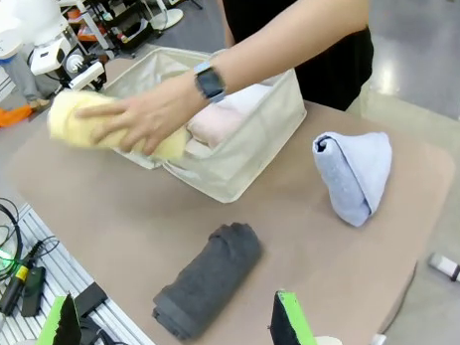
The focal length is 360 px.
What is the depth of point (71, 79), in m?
0.686
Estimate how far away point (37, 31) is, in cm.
62.9
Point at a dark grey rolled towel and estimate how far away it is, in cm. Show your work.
Pixel: (208, 281)
Endpoints: (166, 329), (254, 231)
Size in pixels = √((254 − 166)² + (329 − 231)²) = 132 px
Physical size ≈ 20.9 cm
Distance from the camera = focal length × physical size ÷ size in pixels = 360 × 20.9 ÷ 132 = 57.0 cm
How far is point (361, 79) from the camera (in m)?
0.781
